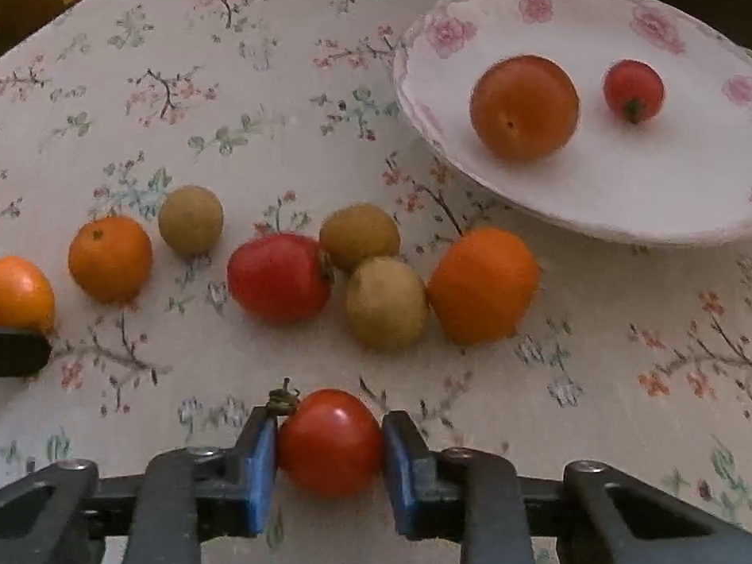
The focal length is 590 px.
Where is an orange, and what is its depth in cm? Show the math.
Position in the image: (481, 288)
Opposite edges: (453, 342), (509, 233)
Size in the image = √((509 − 453)² + (342 − 233)²) = 123 px
Physical size ≈ 3.4 cm
Distance = focal length × physical size ÷ size in the image = 590 × 3.4 ÷ 123 = 16.3 cm
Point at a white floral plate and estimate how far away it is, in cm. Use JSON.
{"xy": [711, 170], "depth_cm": 18.8}
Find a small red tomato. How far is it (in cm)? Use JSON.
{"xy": [631, 84], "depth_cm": 19.7}
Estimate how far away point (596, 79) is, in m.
0.226
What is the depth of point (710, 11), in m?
0.241
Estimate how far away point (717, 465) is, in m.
0.136
